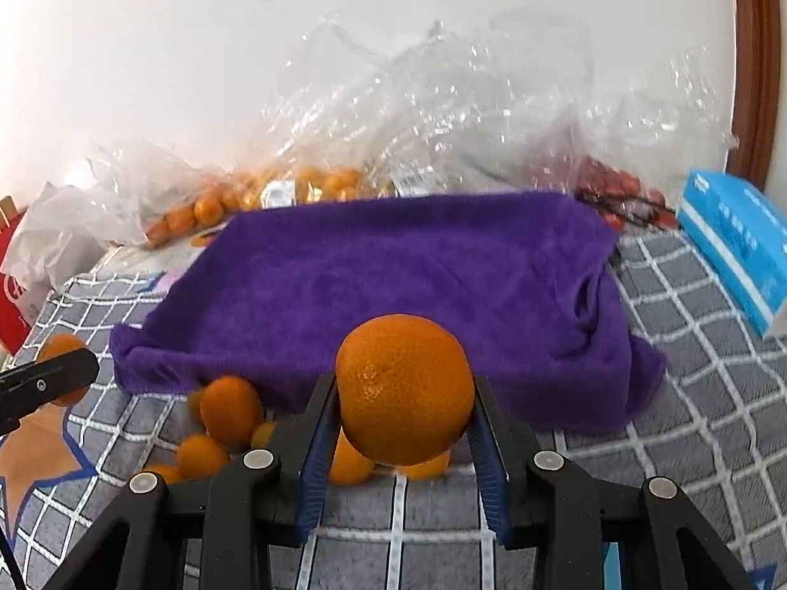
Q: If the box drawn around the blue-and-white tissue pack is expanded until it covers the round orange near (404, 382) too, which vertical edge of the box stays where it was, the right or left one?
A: right
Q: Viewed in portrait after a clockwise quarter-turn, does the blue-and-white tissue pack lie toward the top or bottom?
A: bottom
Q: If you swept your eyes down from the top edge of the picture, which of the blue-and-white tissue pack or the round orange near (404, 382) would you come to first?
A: the blue-and-white tissue pack
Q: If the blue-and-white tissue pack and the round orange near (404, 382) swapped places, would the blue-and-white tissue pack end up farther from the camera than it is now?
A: no
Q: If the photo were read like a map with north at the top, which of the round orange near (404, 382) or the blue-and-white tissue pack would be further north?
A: the blue-and-white tissue pack
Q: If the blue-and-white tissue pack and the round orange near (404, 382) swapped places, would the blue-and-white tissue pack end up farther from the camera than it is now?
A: no
